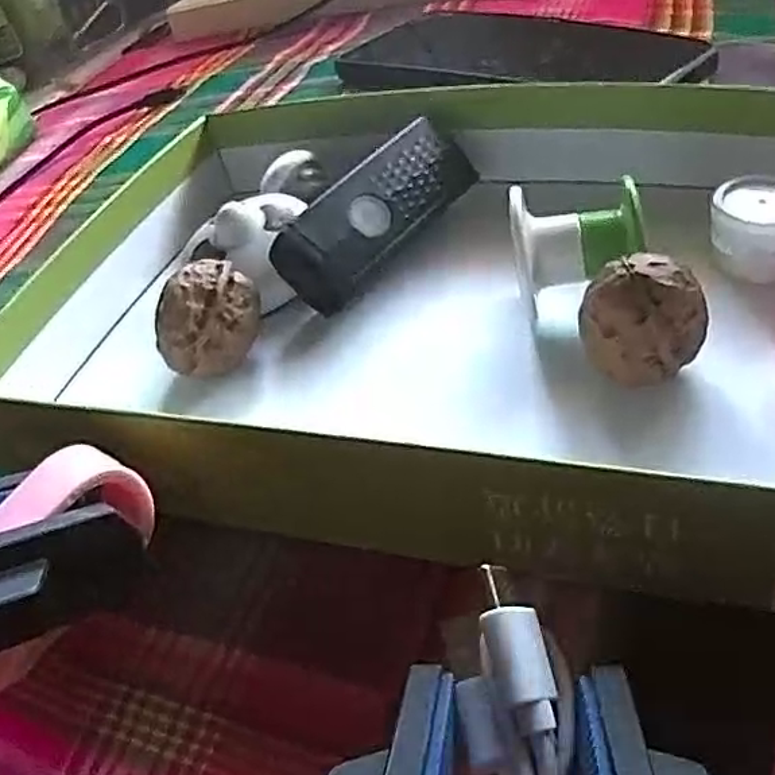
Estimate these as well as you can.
the on-screen vertical direction for getting the walnut at (x=643, y=312) to the black remote at (x=418, y=173) is up
Moving the walnut at (x=643, y=312) over to the black remote at (x=418, y=173) requires a horizontal shift in the frame to the left.
